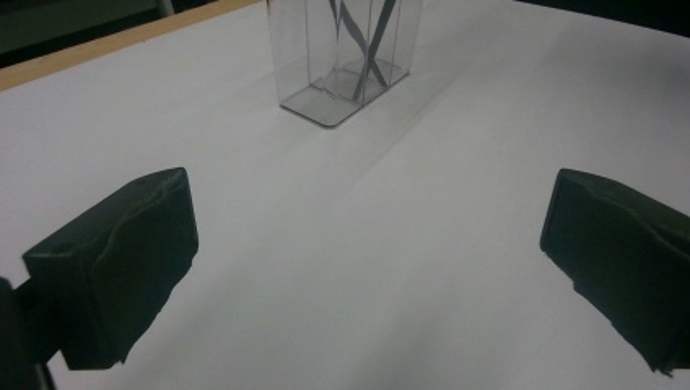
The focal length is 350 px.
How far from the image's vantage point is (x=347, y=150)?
0.26 m

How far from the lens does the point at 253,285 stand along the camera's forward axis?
0.597ft

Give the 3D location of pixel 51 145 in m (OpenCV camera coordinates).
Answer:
(-0.216, -0.037, 0.257)

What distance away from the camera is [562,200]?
0.08 meters

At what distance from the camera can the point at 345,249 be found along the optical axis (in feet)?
0.65

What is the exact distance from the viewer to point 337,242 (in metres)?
0.20

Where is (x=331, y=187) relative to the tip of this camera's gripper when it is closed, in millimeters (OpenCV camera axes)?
(-14, 0, 125)

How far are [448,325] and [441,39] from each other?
1.118 ft

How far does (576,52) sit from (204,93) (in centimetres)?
39.3

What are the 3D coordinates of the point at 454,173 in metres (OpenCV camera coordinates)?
(0.076, -0.015, 0.245)

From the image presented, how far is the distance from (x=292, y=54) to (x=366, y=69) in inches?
2.27

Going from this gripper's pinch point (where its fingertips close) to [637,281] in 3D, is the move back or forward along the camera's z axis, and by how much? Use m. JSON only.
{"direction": "back", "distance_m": 0.048}

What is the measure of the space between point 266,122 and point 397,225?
0.14m

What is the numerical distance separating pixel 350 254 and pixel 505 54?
1.016 ft

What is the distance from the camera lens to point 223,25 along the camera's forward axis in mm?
417

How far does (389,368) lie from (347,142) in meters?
0.16

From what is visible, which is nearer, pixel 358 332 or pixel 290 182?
pixel 358 332

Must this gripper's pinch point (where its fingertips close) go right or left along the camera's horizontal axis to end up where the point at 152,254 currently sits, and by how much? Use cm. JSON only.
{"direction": "left", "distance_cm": 4.0}

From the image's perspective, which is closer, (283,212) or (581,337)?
(581,337)

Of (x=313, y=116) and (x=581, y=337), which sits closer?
(x=581, y=337)

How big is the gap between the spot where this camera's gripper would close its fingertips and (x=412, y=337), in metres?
0.09

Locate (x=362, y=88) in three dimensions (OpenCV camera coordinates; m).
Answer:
(0.013, -0.085, 0.280)

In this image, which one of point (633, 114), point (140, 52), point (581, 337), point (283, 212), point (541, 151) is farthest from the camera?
point (140, 52)

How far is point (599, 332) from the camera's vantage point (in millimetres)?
167

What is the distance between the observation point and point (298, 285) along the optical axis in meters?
0.18

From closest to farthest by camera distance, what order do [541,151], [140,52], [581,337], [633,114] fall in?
[581,337], [541,151], [633,114], [140,52]

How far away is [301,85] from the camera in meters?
0.28
